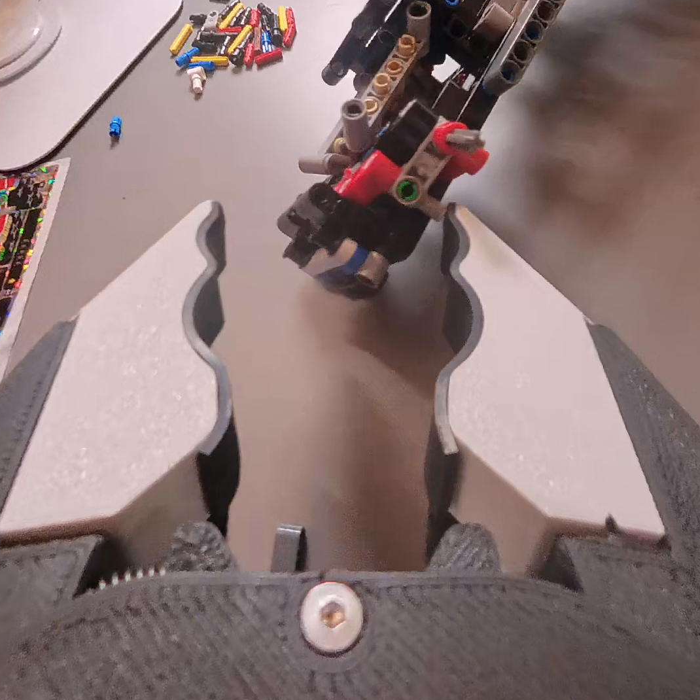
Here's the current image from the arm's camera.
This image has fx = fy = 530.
The camera sees the surface at x=103, y=338 at a depth of 9 centimetres.
From where the picture was taken, the surface at x=219, y=36 is about 28 centimetres away.
Given the surface at x=537, y=29 and the surface at x=13, y=135, the farther one from the lens is the surface at x=13, y=135.
The camera is separated from the surface at x=54, y=453 by 7 centimetres.
Relative to the surface at x=185, y=425, the surface at x=371, y=88 is further back by 7 centimetres.
Straight-line distance, the surface at x=13, y=135 to the surface at x=54, y=453: 30 centimetres.
